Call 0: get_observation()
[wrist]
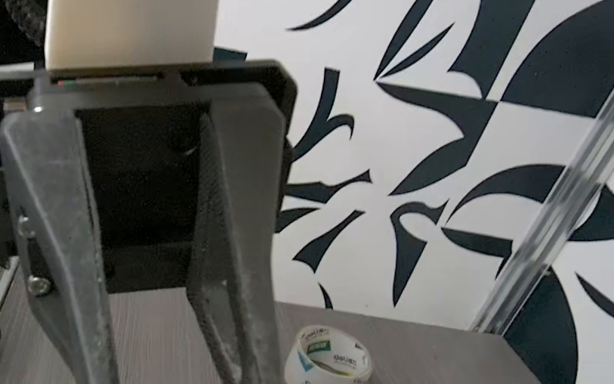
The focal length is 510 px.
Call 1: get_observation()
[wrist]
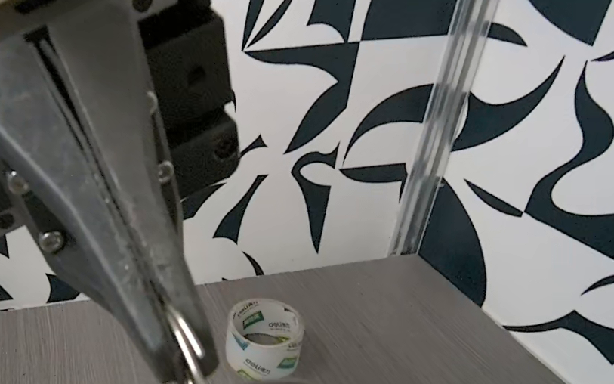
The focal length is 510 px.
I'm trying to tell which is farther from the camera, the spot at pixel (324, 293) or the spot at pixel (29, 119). spot at pixel (324, 293)
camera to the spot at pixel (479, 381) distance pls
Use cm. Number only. 65.3
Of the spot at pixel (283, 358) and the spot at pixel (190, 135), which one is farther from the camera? spot at pixel (283, 358)
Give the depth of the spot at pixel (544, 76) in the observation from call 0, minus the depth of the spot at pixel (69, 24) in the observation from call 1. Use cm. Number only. 67.8
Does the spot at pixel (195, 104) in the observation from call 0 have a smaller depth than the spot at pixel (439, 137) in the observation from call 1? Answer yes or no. Yes
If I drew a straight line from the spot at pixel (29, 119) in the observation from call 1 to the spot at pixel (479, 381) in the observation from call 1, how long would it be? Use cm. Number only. 64.5
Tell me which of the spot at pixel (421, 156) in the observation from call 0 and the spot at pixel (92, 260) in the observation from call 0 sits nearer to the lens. spot at pixel (92, 260) in the observation from call 0
